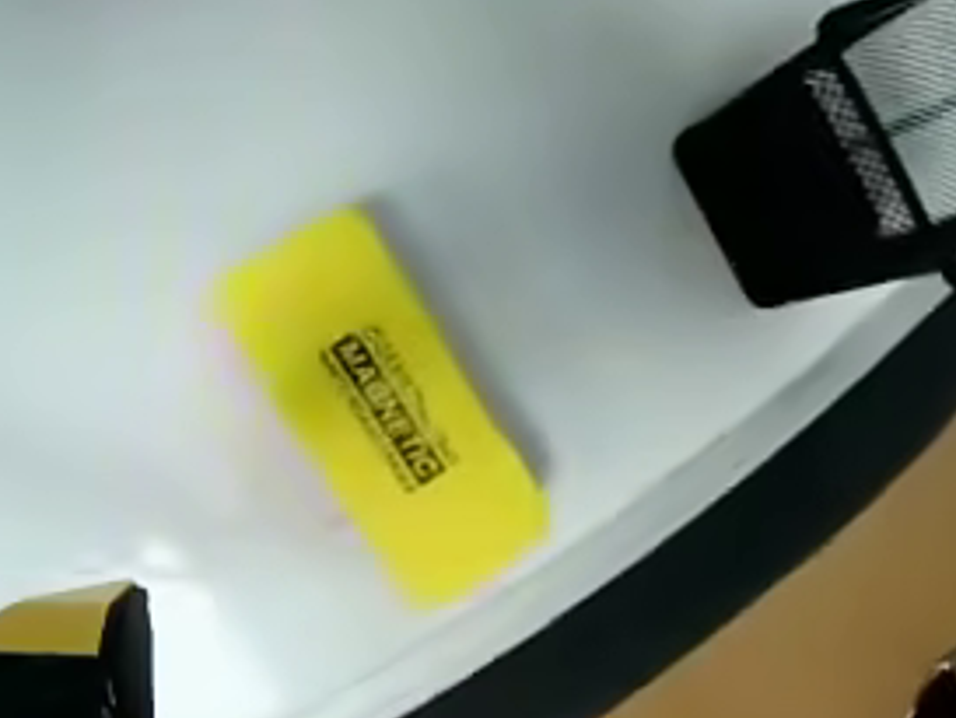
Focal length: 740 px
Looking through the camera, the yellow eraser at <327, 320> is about 19.3 cm away.
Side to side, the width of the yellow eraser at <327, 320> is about 4.8 cm.
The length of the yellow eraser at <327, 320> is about 10.9 cm.
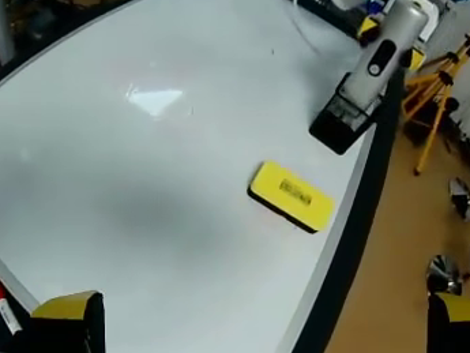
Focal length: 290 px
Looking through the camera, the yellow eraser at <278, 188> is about 36.5 cm away.
